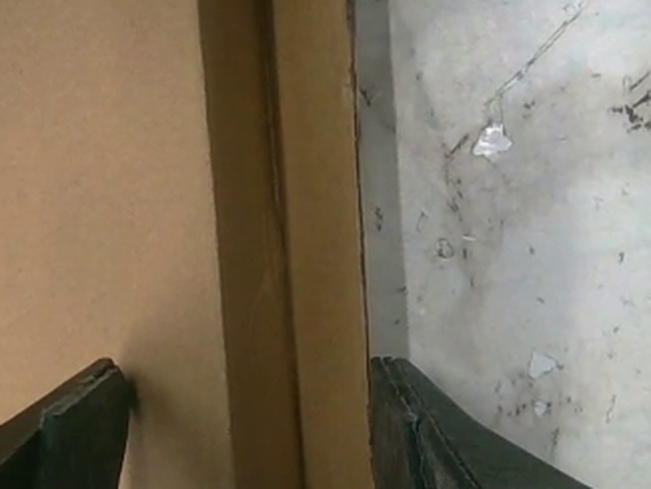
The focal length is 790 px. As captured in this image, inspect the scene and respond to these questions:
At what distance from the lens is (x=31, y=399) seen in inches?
6.09

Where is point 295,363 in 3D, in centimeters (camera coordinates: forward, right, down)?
(16.0, -0.6, 2.4)

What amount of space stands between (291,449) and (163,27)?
0.085 meters

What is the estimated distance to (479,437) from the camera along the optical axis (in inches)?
4.02

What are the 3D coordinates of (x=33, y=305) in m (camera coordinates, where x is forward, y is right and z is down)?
(0.154, -0.059, 0.012)

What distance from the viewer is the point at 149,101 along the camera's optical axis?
145mm

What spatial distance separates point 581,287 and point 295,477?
0.221 ft

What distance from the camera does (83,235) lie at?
0.150 metres

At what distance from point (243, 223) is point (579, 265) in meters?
0.064

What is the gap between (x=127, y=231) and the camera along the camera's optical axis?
0.480 feet

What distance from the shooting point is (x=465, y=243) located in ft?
0.517

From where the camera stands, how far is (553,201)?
0.152m

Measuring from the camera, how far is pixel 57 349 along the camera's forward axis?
15.2cm

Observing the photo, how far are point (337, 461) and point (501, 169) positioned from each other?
0.066m

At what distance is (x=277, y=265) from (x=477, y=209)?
4.1 cm

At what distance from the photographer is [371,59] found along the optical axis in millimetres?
164

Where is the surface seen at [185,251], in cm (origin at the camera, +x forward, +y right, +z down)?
(14.2, -2.6, 0.1)

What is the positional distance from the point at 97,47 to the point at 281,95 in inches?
1.45
